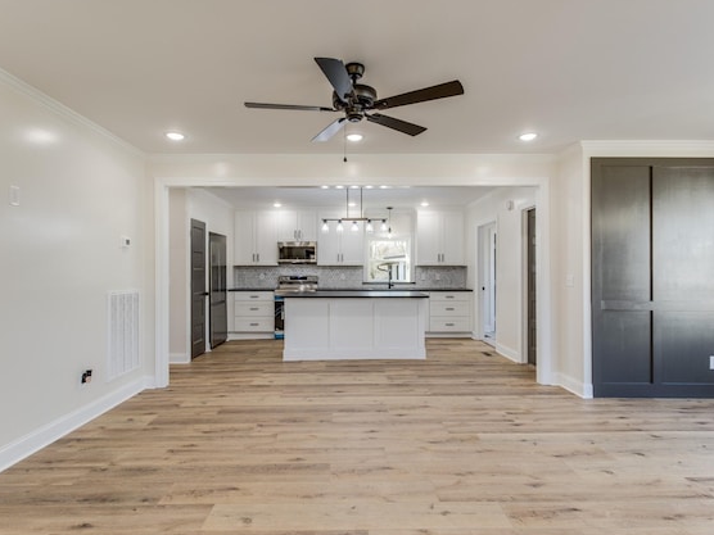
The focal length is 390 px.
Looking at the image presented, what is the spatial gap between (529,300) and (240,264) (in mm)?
4952

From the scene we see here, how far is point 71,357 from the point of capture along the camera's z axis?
299 cm

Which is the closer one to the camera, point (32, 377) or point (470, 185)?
point (32, 377)

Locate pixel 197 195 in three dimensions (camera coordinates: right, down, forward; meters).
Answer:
(-2.30, -1.03, 5.57)

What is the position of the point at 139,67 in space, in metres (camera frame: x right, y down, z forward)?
(-1.30, -1.20, 2.32)

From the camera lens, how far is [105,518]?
1937 millimetres

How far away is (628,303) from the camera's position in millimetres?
3703

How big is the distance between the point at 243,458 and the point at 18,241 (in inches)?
79.8

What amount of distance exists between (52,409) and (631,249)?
5.05m

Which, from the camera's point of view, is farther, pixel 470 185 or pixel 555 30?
pixel 470 185

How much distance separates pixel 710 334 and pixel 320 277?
18.4ft

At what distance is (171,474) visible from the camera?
235cm

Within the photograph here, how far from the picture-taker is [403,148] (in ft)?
12.7

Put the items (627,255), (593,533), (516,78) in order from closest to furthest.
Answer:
(593,533)
(516,78)
(627,255)

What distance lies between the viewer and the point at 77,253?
3.07m

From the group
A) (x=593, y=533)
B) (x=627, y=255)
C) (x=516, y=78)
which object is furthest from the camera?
(x=627, y=255)

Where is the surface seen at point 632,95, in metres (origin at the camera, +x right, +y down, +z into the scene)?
(1.92, -1.20, 2.69)

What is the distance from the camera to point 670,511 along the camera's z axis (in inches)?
77.9

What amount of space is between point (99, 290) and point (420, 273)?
5.32 m

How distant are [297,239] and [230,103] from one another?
175 inches

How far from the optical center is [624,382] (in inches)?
147

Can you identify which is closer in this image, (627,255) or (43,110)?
(43,110)

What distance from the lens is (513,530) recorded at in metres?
1.83
